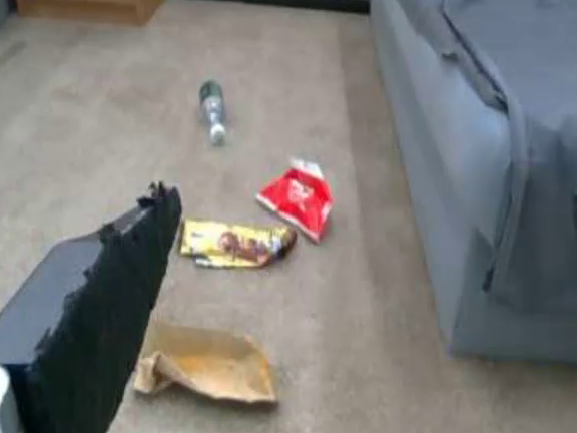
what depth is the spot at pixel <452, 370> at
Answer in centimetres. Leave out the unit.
71.1
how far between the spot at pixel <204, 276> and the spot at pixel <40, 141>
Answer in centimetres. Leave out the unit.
53.2
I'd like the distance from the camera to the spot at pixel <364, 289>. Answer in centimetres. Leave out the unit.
83.0
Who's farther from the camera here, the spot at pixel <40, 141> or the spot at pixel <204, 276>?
spot at pixel <40, 141>
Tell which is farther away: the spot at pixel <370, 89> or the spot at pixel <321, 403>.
spot at pixel <370, 89>
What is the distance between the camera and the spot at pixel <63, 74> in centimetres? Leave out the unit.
140.6
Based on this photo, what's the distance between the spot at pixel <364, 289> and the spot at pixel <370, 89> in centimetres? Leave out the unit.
72.6
